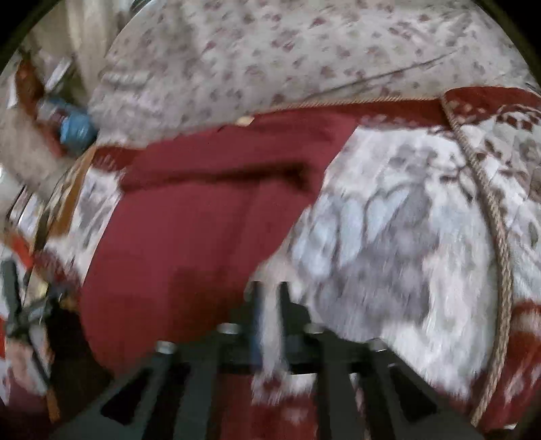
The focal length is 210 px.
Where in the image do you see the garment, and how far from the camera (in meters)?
(189, 244), 0.199 meters

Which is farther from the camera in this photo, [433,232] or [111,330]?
[111,330]

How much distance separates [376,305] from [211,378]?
118mm

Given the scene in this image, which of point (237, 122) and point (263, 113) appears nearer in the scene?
point (237, 122)

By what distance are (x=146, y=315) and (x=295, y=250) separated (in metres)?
0.163

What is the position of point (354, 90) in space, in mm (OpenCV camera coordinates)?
(168, -275, 304)

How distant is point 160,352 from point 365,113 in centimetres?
40.2

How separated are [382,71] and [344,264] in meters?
0.382

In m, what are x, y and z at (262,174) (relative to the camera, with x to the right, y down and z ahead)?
(-0.004, -0.060, 0.207)

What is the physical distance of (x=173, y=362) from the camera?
0.060m

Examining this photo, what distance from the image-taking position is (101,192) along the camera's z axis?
0.488 m

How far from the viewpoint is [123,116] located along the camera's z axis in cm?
52.4

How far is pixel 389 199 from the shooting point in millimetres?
161

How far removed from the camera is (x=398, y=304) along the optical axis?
0.119 meters

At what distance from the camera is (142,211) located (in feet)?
0.903

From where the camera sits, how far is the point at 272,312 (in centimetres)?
14.8

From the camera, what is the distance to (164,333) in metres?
0.160

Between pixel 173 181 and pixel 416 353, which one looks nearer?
pixel 416 353
